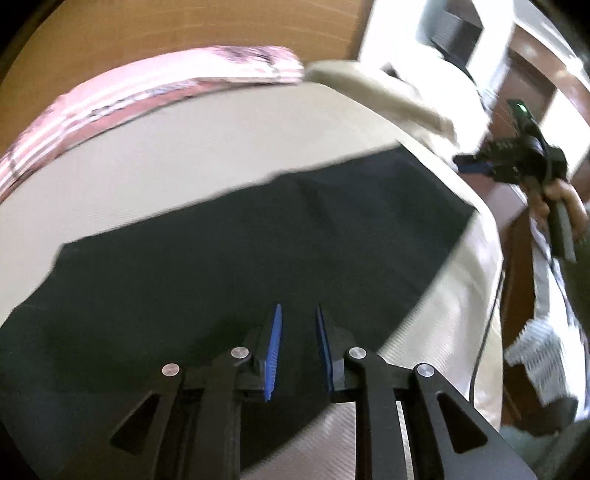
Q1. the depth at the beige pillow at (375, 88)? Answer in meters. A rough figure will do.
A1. 0.54 meters.

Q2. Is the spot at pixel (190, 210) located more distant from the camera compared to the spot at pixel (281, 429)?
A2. Yes.

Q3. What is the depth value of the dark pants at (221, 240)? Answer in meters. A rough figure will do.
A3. 0.19 meters.

